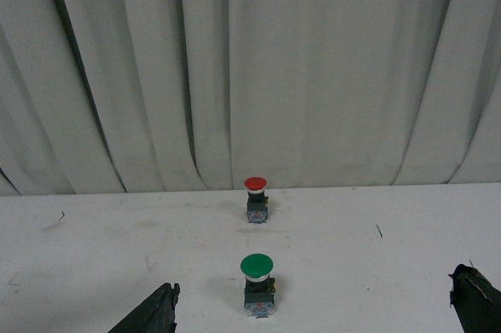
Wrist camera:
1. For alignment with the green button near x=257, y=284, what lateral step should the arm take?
left: 2.8 centimeters
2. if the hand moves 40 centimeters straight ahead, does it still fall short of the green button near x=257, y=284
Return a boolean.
false
